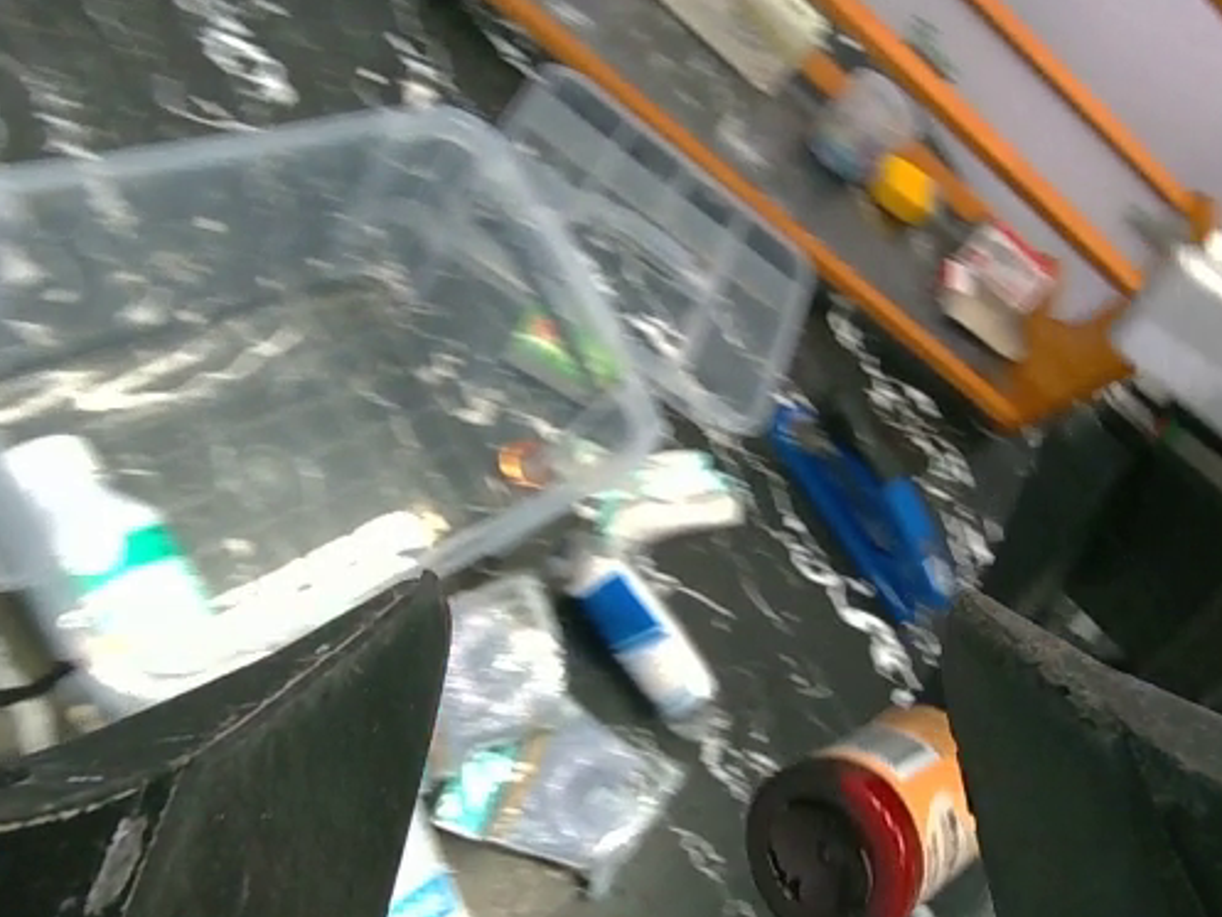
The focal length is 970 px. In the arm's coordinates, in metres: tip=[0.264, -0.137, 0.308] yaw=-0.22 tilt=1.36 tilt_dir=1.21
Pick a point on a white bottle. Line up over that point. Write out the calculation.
White bottle: at (146, 618)
Where the gripper would land: (268, 804)
Error right in the picture ~ -0.059 m
Error up in the picture ~ 0.050 m
Picture right, in the arm's axes = (cos(yaw), sin(yaw)) = (cos(-0.22), sin(-0.22)) = (0.976, -0.218)
Picture up, in the arm's axes = (-sin(yaw), cos(yaw)) = (0.218, 0.976)
Move = error right * picture right + error up * picture up = -0.059 * (0.976, -0.218) + 0.050 * (0.218, 0.976) = (-0.047, 0.062) m
New position = tip + move = (0.264, -0.137) + (-0.047, 0.062) = (0.217, -0.075) m
Length of the move = sqrt((-0.047)**2 + 0.062**2) = 0.078 m
Lined up to begin with (within 0.02 m)? 0.078 >= 0.02, so no
